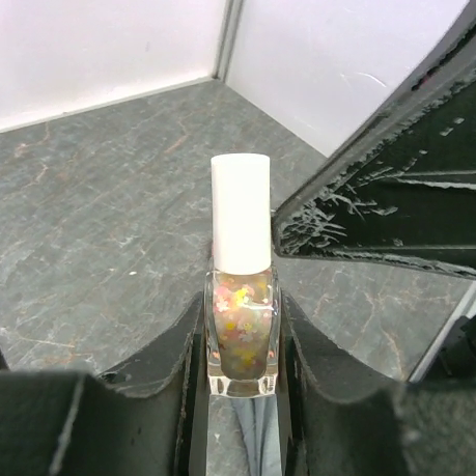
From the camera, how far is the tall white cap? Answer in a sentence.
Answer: The tall white cap appears at a camera distance of 10 cm.
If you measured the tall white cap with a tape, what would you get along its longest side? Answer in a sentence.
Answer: Based on the photo, the length of the tall white cap is estimated at 3 cm.
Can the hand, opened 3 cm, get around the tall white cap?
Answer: yes
